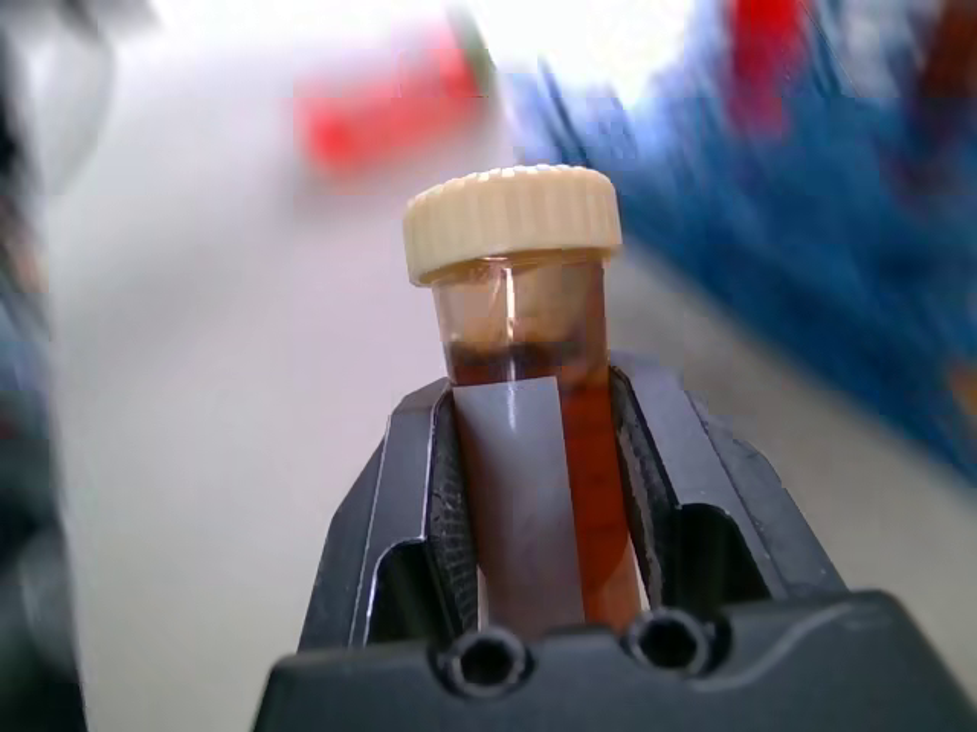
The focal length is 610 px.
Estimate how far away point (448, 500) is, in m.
0.08
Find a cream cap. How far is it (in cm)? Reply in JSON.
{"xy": [499, 212], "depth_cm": 7.8}
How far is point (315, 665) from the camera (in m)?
0.05
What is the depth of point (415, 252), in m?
0.08
